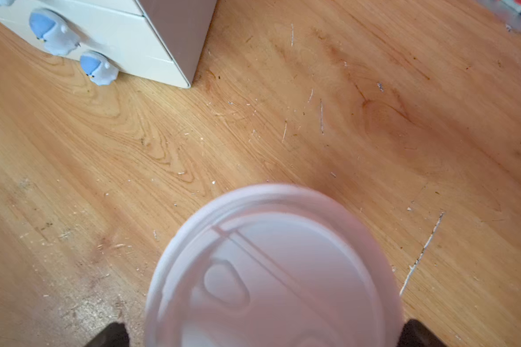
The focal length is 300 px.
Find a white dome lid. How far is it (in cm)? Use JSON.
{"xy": [274, 308], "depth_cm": 9.4}
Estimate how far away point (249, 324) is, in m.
0.09
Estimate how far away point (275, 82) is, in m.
0.30
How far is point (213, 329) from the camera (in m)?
0.09
